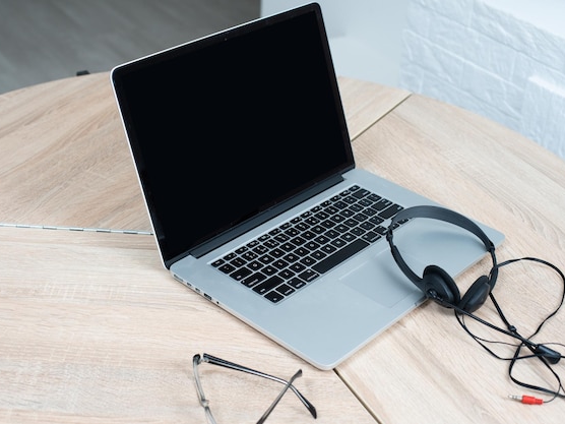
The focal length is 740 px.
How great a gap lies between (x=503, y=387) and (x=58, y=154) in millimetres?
808

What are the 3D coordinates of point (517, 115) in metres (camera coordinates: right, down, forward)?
(0.64, -0.26, 2.00)

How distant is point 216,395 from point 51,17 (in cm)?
327

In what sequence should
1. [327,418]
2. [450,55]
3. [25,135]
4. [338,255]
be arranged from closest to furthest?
1. [327,418]
2. [338,255]
3. [25,135]
4. [450,55]

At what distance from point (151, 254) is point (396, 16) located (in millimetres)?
1773

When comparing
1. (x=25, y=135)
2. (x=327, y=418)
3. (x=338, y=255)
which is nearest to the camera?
(x=327, y=418)

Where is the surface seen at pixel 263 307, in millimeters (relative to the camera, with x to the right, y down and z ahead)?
(-23, 116, 898)

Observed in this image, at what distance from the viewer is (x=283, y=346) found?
0.86 metres

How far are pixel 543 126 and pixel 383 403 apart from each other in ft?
4.41

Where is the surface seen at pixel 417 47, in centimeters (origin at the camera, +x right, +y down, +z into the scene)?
(41, -50, 226)

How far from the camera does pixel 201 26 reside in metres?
3.50

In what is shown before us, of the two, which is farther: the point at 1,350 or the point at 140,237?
the point at 140,237

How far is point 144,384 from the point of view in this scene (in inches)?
31.6

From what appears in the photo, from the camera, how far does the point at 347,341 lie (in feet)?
2.78

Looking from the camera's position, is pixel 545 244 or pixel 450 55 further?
pixel 450 55

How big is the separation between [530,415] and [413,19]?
5.47ft

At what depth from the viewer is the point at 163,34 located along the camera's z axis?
136 inches

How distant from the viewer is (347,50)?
2.63 metres

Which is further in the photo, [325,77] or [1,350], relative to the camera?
[325,77]

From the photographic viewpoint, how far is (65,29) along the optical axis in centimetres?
353

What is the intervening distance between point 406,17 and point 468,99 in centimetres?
33

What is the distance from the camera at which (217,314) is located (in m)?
0.91

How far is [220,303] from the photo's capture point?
35.9 inches
